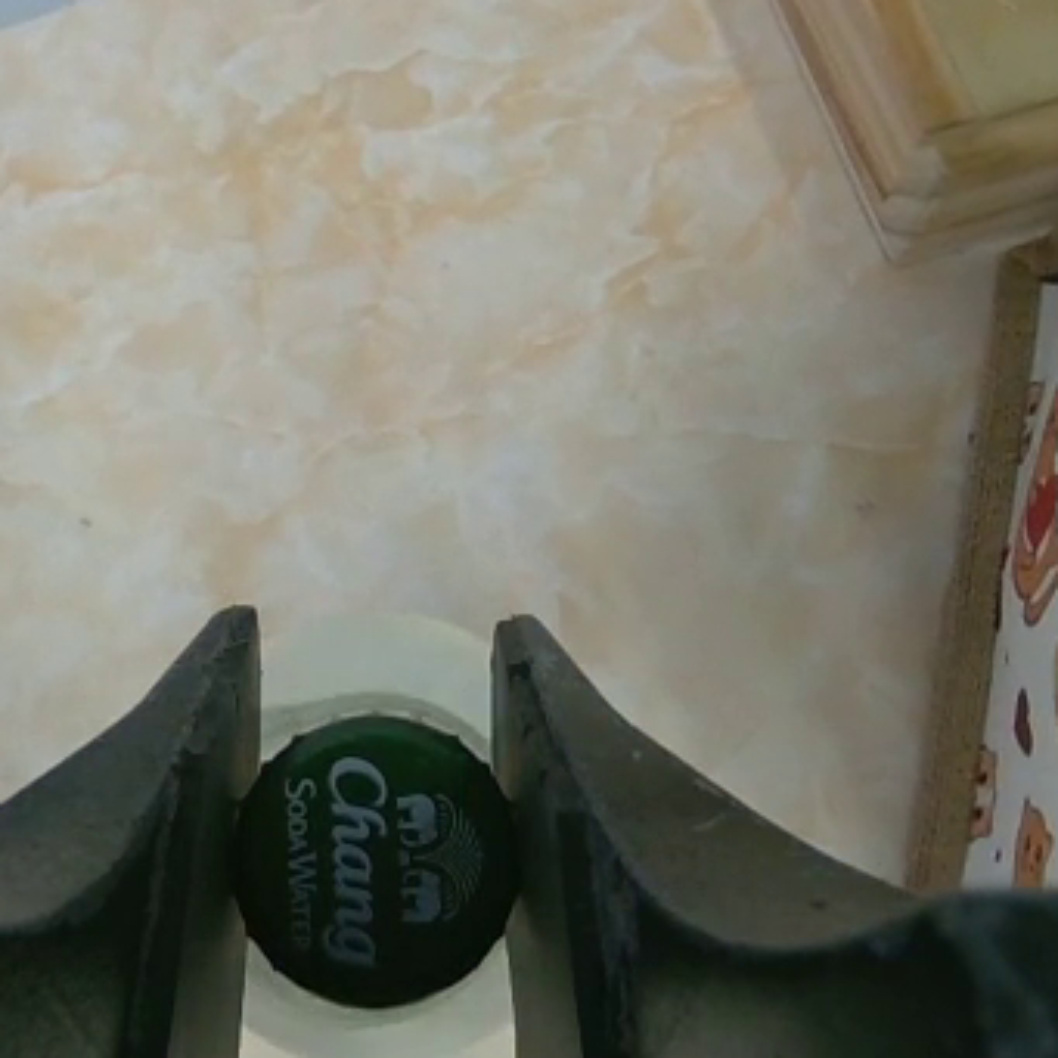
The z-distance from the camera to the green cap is 4.4 in.
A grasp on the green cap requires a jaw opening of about 1.0 in.
